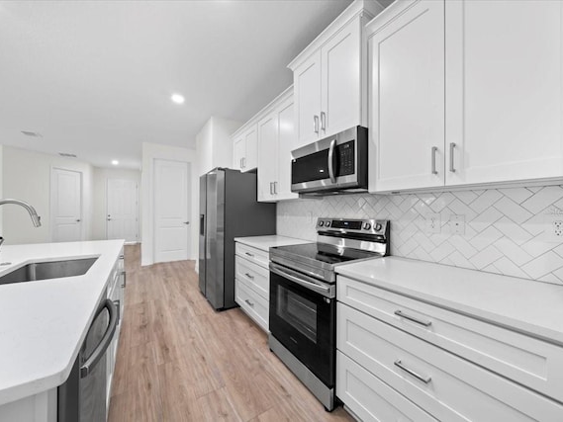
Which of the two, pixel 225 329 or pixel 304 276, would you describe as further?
pixel 225 329

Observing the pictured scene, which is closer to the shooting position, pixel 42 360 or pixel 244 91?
pixel 42 360

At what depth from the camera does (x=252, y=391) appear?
155 centimetres

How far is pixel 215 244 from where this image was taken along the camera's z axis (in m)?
2.83

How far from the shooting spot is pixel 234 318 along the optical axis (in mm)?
2565

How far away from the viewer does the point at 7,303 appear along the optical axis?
81 centimetres

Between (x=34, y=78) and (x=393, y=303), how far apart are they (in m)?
4.17

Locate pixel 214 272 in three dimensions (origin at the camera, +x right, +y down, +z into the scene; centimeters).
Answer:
(-81, 74, 283)

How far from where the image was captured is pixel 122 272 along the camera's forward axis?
84.0 inches

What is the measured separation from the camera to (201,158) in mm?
4242

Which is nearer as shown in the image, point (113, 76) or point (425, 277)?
point (425, 277)

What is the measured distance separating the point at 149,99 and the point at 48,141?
3748 millimetres

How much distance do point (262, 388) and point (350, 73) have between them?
218cm

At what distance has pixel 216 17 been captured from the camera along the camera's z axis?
1.81 m

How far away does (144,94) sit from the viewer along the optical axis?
303 cm

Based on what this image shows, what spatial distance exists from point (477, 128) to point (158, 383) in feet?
7.90

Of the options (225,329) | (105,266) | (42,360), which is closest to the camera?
(42,360)

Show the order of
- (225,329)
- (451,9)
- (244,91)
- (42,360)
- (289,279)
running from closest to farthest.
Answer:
(42,360)
(451,9)
(289,279)
(225,329)
(244,91)

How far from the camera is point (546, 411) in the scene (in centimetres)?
69

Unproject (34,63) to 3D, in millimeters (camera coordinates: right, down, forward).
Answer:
(-2530, -1508, 2402)

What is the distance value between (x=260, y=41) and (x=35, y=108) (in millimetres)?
3695

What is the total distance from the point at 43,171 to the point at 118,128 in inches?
139

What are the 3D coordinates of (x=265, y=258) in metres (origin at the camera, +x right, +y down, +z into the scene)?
(-0.14, 0.43, 2.13)
